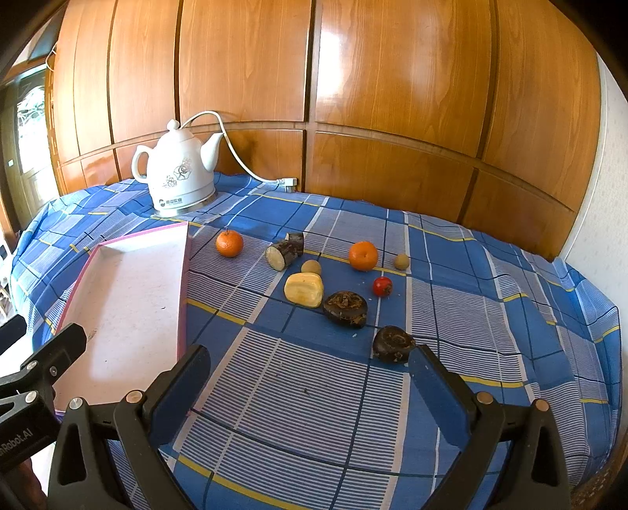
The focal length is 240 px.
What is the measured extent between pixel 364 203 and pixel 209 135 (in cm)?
43.5

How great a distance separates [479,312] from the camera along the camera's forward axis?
28.2 centimetres

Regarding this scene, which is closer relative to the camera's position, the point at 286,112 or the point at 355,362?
the point at 355,362

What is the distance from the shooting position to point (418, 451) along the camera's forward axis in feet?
0.49

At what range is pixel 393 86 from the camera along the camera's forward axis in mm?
353

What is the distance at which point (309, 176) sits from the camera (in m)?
0.54

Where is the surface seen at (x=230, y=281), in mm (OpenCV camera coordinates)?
(-101, 10, 300)

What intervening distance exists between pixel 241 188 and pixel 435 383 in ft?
1.89

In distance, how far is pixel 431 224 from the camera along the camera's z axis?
461mm

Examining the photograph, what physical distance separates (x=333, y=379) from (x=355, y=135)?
1.550 feet

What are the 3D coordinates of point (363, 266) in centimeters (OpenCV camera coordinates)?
(7.4, -1.0, 32.3)

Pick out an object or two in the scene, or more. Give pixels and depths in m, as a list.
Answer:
- yellow peeled fruit (304, 290): 0.274 m
- small red fruit (382, 285): 0.290 m
- pink-rimmed white tray (184, 274): 0.271 m
- plug (289, 182): 0.529 m
- white floral electric kettle (178, 176): 0.392 m

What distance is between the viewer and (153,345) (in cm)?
20.9

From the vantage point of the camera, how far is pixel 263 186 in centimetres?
55.4

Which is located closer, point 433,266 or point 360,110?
point 433,266

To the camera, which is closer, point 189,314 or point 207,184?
point 189,314

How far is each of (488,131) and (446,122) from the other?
0.10m

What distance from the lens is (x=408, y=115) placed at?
0.39 meters
